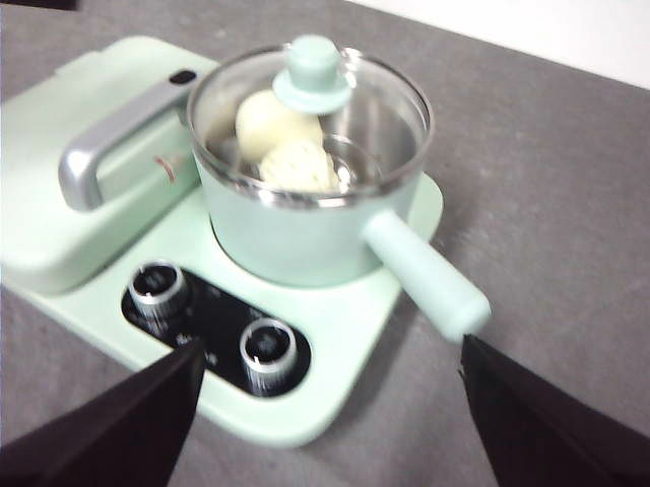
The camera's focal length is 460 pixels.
**Check whether the end effector's approach axis comes within 2.5 centimeters of the smooth bun at pixel x=269, y=121. Return a boolean.**
false

**how much do i slide the jaws over and up or down so they're lined up on the ridged bun at pixel x=297, y=165
In centimetres, please. Leave out the unit. Positive means right and up.**
[-2.4, 1.1]

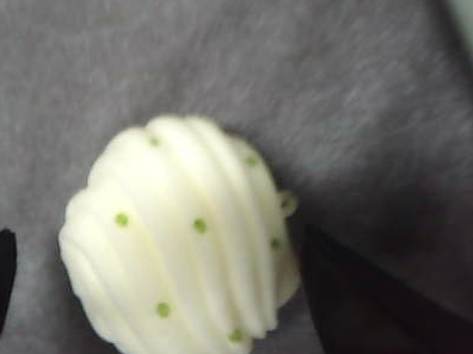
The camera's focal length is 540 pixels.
**how much do i slide the jaws over and up or down so they're lined up on the ridged cream-white bun at pixel x=178, y=238
In centimetres, please. Leave out the unit. Use signs: + is right and up.**
[0.3, 0.9]

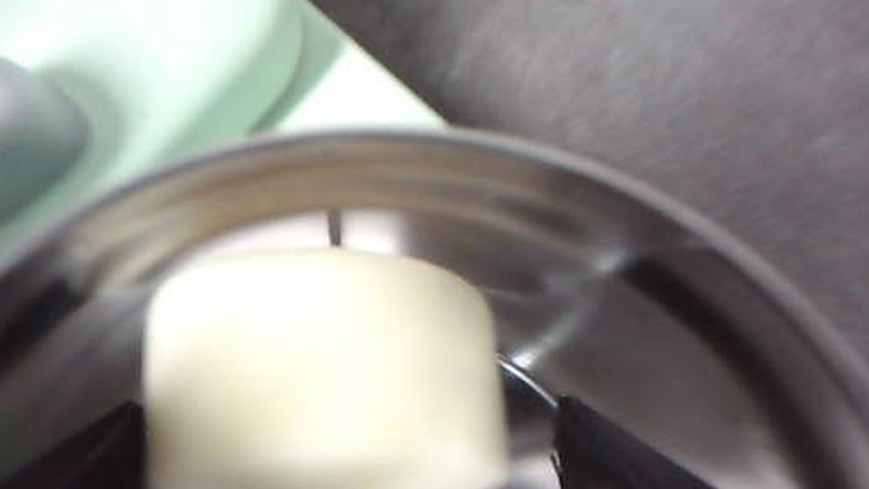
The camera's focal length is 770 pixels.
**how much do i slide the jaws over and up or down so they're lined up on the smooth bun at pixel x=320, y=372
In centimetres, please. Leave out the unit. Positive means right and up.**
[-0.5, 1.6]

